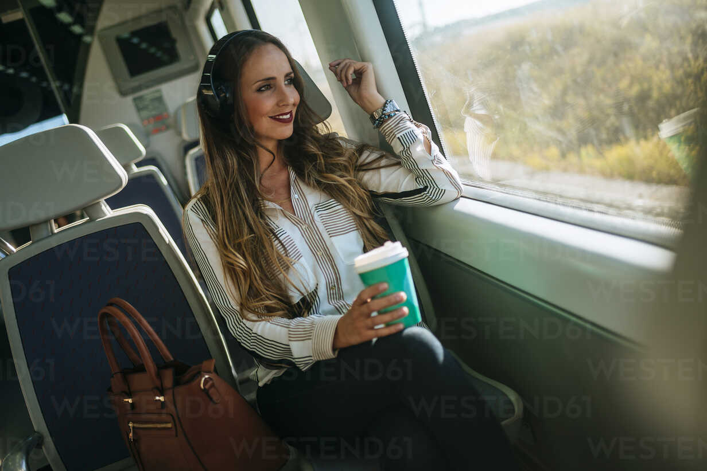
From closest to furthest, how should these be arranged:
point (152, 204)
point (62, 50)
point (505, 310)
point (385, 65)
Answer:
point (505, 310), point (385, 65), point (152, 204), point (62, 50)

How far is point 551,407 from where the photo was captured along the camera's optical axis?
1.24m

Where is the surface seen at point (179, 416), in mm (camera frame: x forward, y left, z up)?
(1027, 350, -364)

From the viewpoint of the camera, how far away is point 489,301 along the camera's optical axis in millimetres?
1329

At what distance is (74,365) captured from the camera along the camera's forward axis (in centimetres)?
137

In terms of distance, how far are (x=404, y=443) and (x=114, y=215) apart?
95 centimetres

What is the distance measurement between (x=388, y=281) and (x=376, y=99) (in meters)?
0.73

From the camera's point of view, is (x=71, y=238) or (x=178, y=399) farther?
(x=71, y=238)

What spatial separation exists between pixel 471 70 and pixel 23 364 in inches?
54.9

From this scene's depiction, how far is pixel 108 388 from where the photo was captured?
4.13 feet

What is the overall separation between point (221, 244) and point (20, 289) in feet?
1.79

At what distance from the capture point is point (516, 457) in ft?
3.29

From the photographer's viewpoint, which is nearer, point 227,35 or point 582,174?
point 582,174

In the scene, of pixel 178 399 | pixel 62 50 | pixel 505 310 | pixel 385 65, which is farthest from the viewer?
pixel 62 50

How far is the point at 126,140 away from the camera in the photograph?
2.73 meters

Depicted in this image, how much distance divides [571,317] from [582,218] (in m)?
0.20

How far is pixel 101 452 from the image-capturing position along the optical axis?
54.9 inches

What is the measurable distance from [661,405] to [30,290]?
1.45 m

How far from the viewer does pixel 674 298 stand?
75cm

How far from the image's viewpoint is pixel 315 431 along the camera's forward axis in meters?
1.13

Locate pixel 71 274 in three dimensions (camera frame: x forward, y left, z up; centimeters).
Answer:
(136, 75, -10)

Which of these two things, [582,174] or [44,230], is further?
[44,230]

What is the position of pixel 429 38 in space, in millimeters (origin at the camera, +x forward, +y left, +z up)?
(1474, -219, 569)
